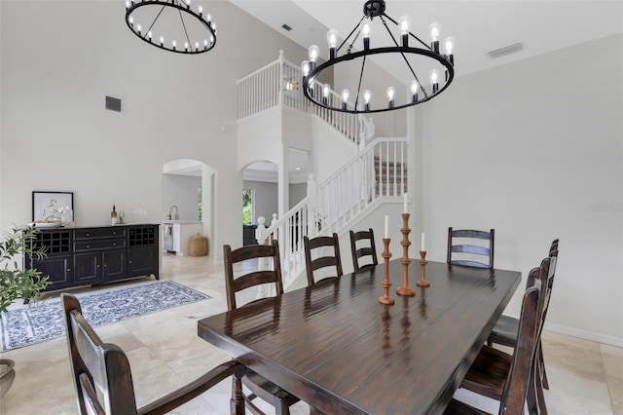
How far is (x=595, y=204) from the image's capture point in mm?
2850

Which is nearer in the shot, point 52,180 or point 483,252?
point 483,252

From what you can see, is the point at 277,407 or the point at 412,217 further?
the point at 412,217

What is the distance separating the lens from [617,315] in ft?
9.07

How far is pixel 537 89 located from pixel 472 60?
0.73 m

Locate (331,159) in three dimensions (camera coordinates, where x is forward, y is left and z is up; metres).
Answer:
(6.08, -0.41, 0.99)

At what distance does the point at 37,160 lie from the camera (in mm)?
4449

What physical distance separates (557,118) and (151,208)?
6291 millimetres

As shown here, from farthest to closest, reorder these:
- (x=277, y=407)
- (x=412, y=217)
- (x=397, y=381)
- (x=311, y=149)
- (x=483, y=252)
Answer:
(x=311, y=149) > (x=412, y=217) > (x=483, y=252) > (x=277, y=407) > (x=397, y=381)

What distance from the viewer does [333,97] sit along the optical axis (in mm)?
6254

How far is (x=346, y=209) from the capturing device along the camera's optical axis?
4016 mm

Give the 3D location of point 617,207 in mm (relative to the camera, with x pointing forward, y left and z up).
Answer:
(2758, -2865, -5)

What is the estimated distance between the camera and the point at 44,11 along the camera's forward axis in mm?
4523

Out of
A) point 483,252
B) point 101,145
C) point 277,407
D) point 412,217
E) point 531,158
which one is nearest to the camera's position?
point 277,407

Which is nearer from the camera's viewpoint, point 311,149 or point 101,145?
point 101,145

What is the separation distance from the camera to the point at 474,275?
2314 mm

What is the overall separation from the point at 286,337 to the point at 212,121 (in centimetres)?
627

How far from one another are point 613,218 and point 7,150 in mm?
7383

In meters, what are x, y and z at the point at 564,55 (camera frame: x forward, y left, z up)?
(2.98, -2.56, 1.54)

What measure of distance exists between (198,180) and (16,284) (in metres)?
8.76

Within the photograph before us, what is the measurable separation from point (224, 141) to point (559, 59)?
5.92 metres

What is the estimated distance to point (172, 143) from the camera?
19.7 feet

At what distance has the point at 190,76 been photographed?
20.5 ft
